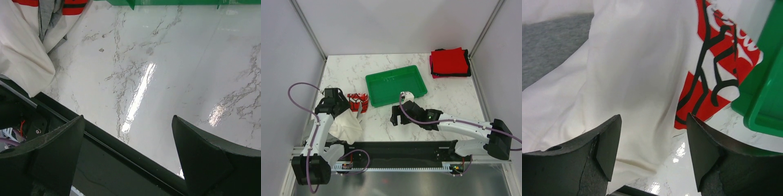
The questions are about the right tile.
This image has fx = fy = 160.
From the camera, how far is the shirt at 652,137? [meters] about 0.188 m
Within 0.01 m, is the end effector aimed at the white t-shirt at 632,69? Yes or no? no
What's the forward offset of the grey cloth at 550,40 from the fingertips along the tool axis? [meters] about 0.096 m
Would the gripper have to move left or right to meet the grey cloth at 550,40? left
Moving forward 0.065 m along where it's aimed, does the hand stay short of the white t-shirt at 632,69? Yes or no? no
